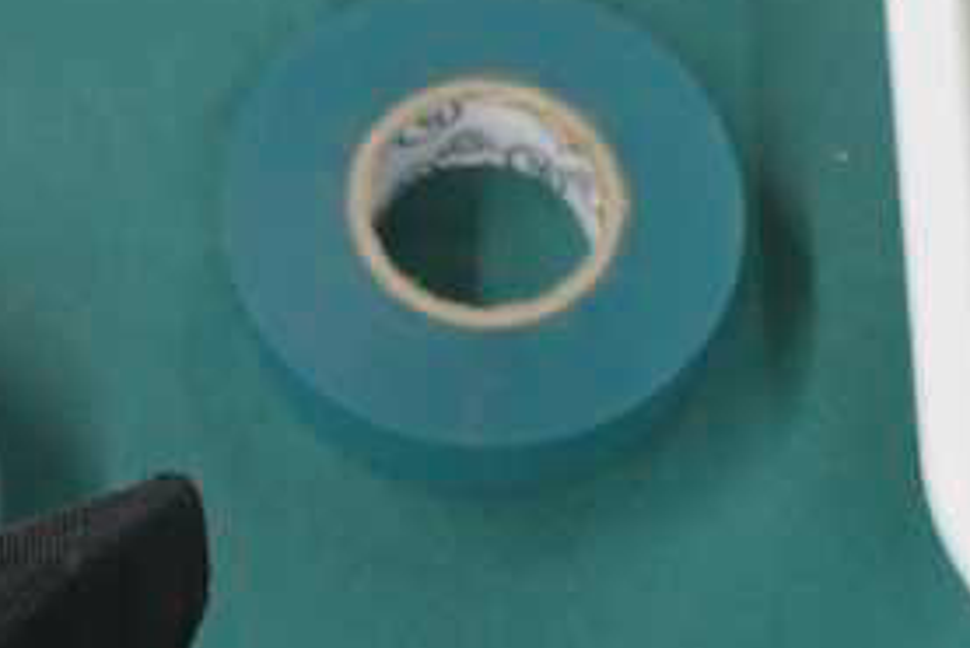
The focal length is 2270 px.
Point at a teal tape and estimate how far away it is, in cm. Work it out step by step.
Location: (435, 75)
Endpoints: (225, 234), (740, 234)
Apparent size = 740 - 225 = 515 px
True size ≈ 6.9 cm
Depth = focal length · true size / apparent size = 2270 · 6.9 / 515 = 30.4 cm
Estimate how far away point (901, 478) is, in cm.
31.2
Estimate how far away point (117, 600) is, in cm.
13.6
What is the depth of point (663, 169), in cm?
30.9
